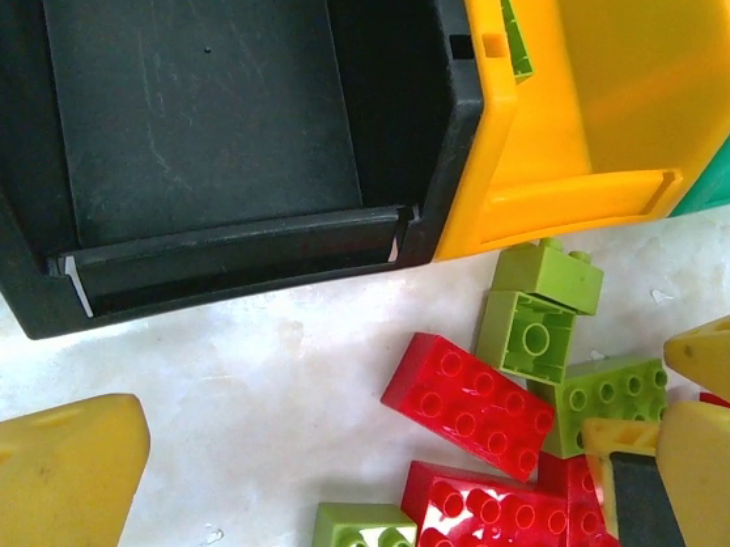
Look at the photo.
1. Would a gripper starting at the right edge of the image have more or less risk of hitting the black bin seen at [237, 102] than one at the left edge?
less
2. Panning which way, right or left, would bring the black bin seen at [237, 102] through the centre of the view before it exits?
left
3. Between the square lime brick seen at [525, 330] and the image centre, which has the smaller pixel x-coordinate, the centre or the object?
the centre
